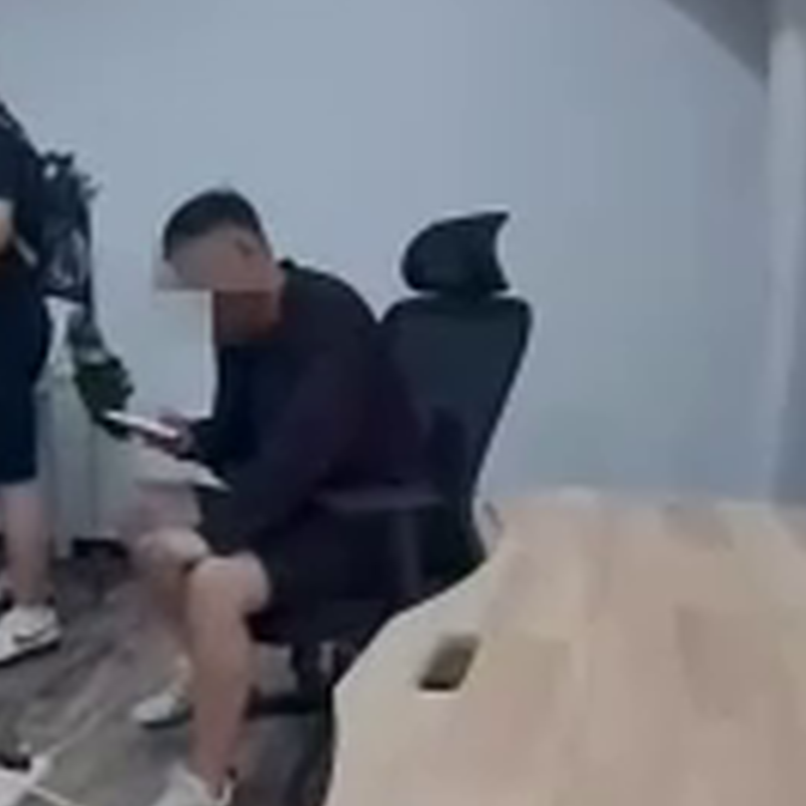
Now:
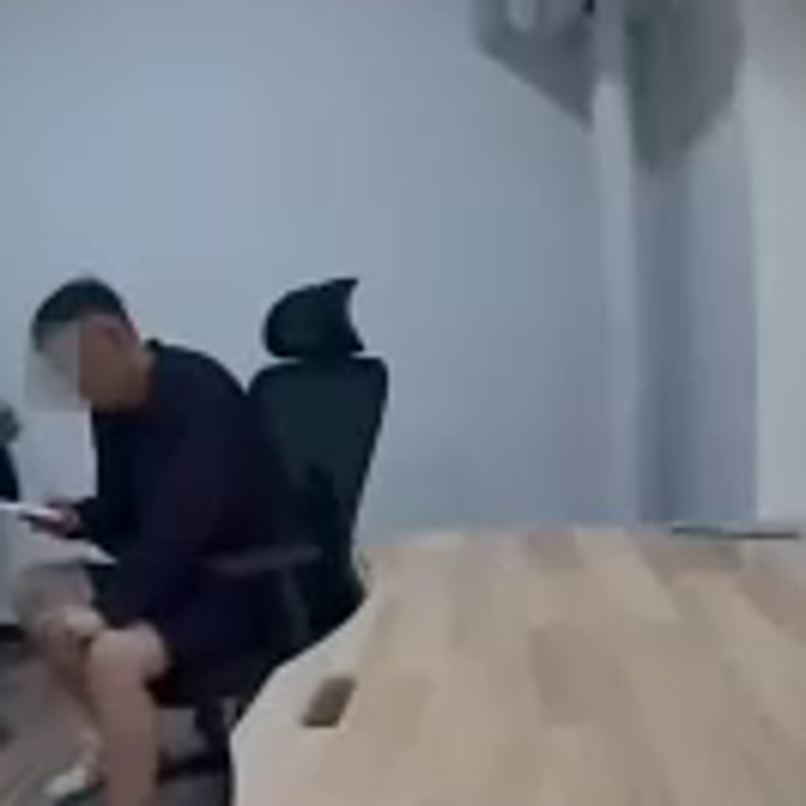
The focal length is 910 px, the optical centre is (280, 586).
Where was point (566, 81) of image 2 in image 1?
[745, 30]
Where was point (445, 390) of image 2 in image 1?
[589, 342]
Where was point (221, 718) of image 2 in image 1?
[319, 660]
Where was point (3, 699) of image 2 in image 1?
[102, 624]
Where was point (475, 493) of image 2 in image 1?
[607, 454]
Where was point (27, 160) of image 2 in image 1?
[172, 70]
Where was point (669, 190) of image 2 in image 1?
out of view
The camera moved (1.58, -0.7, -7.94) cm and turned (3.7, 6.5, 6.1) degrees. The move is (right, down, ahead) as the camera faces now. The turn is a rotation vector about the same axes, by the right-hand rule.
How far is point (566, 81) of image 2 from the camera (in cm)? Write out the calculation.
In image 1: (745, 30)
Lens distortion: too large to triangulate
Depth by eye: about 249.7 cm
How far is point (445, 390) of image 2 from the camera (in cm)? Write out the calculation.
In image 1: (589, 342)
Lens distortion: too large to triangulate
Depth by eye: about 280.9 cm
